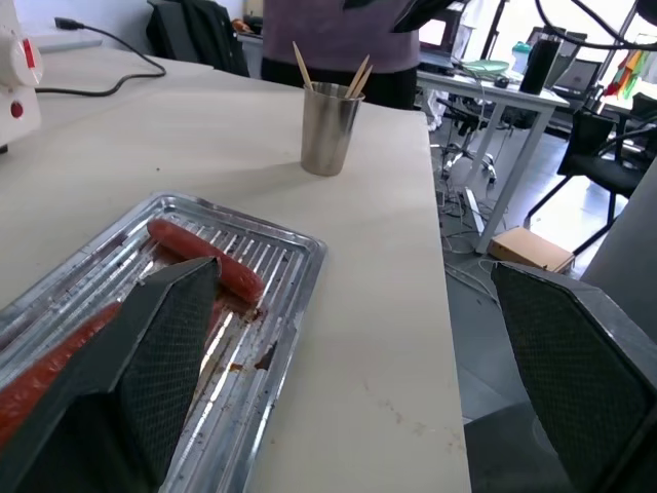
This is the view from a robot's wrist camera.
Q: Flicking between left and right images of a stereo camera here, which would appear to jump more: the red-brown sausage or the shiny grey cylinder at (x=330, y=113)? Format: JSON
A: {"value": "the red-brown sausage"}
Q: A laser rangefinder at the camera fires one pulse that strikes both the red-brown sausage and the shiny grey cylinder at (x=330, y=113). Does the reflection off the red-brown sausage come back earlier? Format: JSON
A: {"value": "yes"}
